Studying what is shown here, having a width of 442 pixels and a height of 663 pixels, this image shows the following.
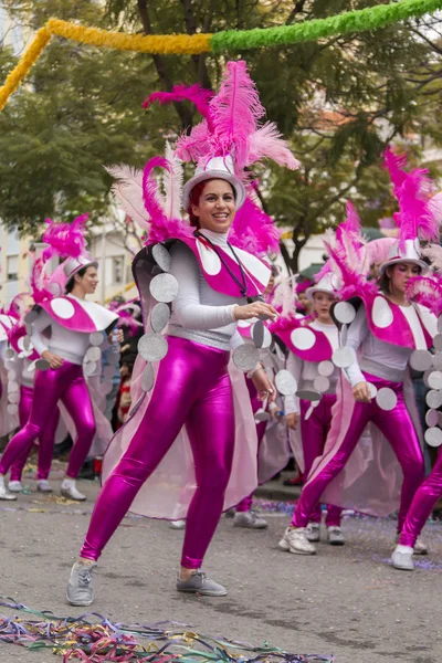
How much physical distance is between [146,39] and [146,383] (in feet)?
21.6

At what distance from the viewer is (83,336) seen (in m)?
9.47

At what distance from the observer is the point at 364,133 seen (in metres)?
13.0

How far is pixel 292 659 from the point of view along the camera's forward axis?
3.98 metres

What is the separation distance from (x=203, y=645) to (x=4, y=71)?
40.7ft

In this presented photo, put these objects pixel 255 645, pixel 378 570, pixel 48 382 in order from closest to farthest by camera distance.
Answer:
1. pixel 255 645
2. pixel 378 570
3. pixel 48 382

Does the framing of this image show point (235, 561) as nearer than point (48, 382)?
Yes

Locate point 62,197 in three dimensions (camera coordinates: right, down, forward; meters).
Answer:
(-2.05, -1.74, 15.79)

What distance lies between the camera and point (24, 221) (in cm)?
1611

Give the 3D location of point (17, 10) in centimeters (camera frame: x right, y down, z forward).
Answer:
(-259, -408, 1548)

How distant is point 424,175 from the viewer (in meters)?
6.97

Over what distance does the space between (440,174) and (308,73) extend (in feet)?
26.6

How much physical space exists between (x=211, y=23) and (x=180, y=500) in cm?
791

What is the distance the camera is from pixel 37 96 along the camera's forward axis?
50.1 ft

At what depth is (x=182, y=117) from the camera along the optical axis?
12.8m

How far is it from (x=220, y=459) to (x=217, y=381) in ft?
1.10

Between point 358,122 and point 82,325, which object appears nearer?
point 82,325

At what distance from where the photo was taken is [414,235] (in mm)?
7031

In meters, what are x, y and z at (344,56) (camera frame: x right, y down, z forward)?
(1.27, -2.82, 12.53)

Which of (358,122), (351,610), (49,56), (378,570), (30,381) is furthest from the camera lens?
(49,56)

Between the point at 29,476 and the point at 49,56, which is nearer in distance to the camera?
the point at 29,476

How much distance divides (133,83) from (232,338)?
9.73 m

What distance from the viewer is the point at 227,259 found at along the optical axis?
5305 millimetres
